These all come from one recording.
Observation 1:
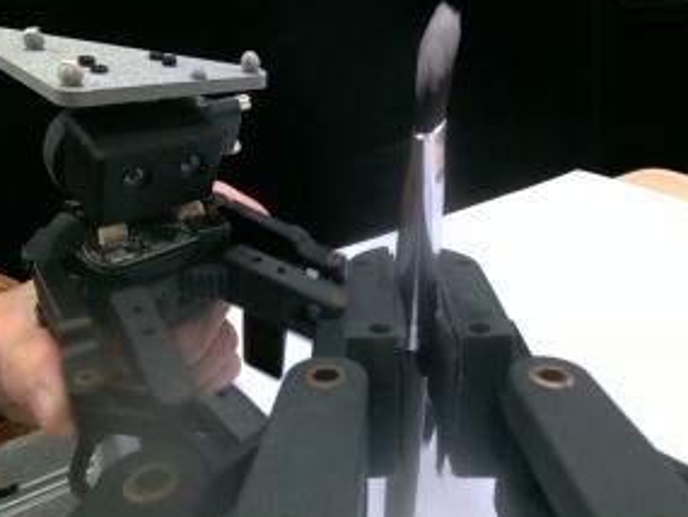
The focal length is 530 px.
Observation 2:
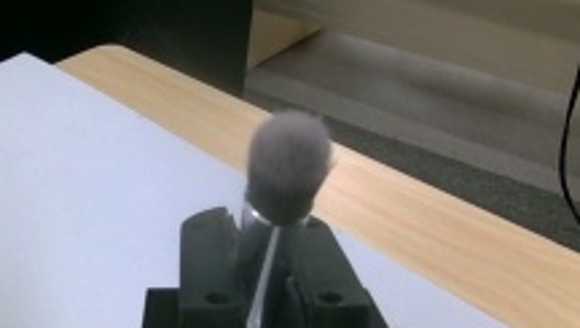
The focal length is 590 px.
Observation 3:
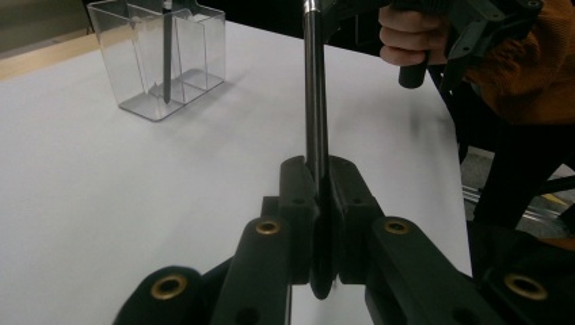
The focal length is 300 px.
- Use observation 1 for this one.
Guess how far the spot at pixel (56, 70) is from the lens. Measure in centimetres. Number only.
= 16.1
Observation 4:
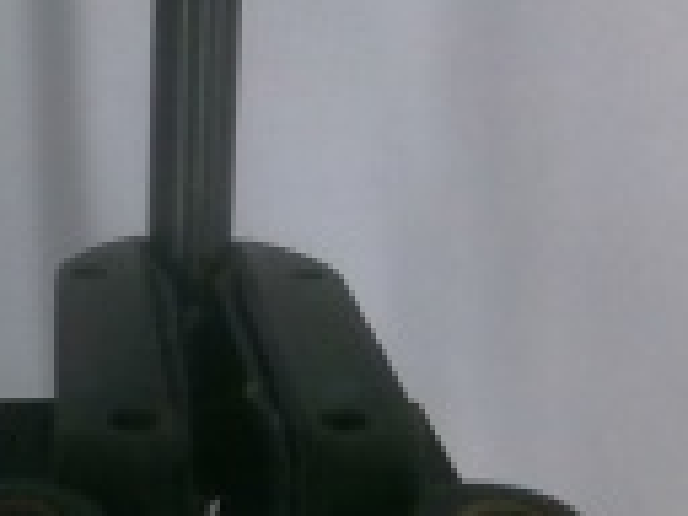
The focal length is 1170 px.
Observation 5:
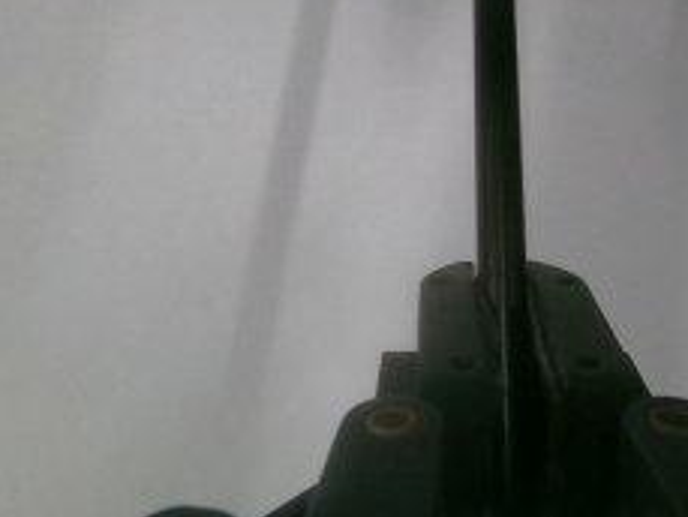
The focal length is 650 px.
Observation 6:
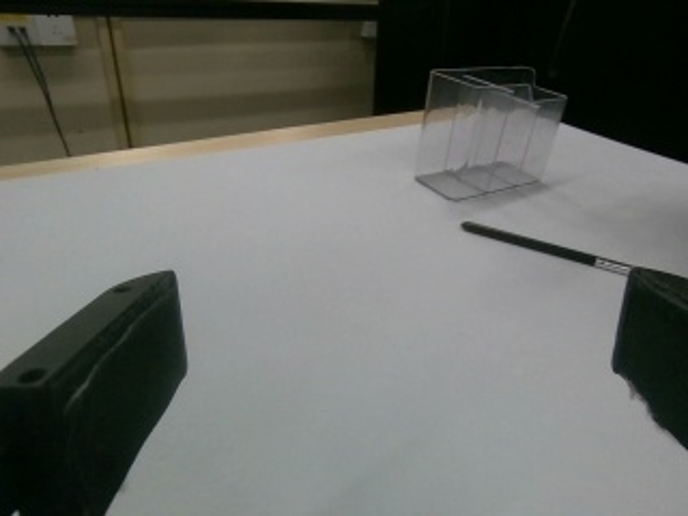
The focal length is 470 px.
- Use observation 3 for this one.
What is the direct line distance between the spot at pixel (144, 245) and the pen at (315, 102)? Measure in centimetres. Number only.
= 16.2
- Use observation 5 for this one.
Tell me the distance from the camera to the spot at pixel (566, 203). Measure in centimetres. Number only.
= 16.8
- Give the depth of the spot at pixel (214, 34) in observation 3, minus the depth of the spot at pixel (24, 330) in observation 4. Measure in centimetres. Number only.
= 16.6
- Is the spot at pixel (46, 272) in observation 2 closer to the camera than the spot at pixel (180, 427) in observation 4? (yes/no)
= no
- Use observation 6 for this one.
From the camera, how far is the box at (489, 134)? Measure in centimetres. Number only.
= 39.0
